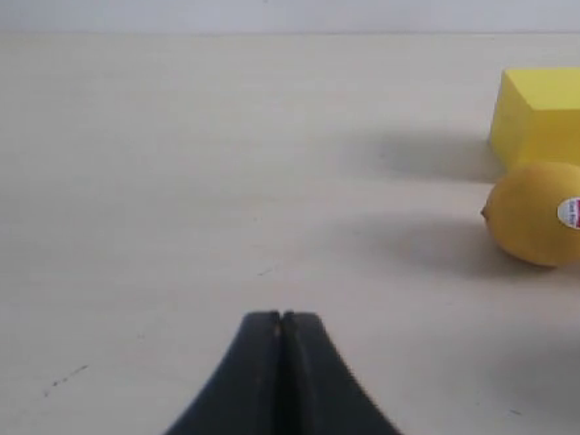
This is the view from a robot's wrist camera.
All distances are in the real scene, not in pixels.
Say how far the spot at pixel (281, 352) is from the spot at pixel (525, 186). A rough figure will do. Reply in plain English. Answer: Approximately 29 cm.
Give me the depth of the spot at pixel (352, 62). A rough figure will do. Reply in plain English. Answer: About 61 cm.
Straight-line distance, the spot at pixel (227, 175) to the spot at pixel (467, 53)? A rough figure will do. Reply in plain English. Answer: The distance is about 30 cm.
Guess how far the spot at pixel (433, 397) is from the lens. A rough figure will do. Reply in plain English. Answer: About 31 cm from the camera.
Checking: how far is the spot at pixel (227, 175) from my camera right now? A rough figure will do. Reply in plain English. Answer: The camera is 46 cm from the spot at pixel (227, 175).
How do the spot at pixel (525, 186) and the spot at pixel (281, 352) compare, which is closer to the camera? Reply in plain English. Answer: The spot at pixel (281, 352) sits closer.
Compared with the spot at pixel (170, 245), is the spot at pixel (467, 53) closer to the camera? (yes/no) Answer: no
